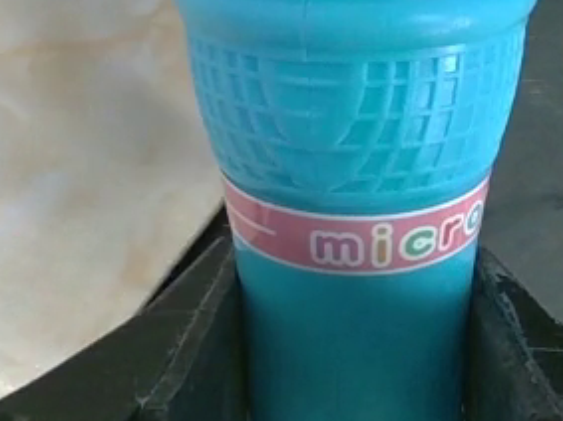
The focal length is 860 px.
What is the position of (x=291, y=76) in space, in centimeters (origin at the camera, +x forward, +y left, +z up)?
(9.5, -0.1, 1.5)

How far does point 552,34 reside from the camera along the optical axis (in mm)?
181

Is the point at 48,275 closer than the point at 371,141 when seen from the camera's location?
No

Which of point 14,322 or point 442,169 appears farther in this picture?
point 14,322

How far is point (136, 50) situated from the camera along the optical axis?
0.514 feet

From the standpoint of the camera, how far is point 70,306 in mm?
172

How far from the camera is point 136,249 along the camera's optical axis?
17.2cm

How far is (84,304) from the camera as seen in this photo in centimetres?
17.2

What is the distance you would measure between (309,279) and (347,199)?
1.3 cm

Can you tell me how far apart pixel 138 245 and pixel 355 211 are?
0.077m

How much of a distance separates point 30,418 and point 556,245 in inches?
5.88

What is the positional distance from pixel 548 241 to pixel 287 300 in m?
0.106

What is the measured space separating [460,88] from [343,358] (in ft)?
0.131

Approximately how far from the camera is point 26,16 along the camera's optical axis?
0.149m

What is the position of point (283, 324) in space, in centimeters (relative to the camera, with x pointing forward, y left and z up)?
(11.6, -0.1, -1.5)

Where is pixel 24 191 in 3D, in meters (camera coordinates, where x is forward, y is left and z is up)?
(0.160, 0.046, 0.004)

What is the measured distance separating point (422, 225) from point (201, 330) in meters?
0.030

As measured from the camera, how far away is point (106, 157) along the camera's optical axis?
0.534 ft

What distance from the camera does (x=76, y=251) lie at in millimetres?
168

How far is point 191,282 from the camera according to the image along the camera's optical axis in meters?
0.125

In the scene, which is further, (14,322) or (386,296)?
(14,322)
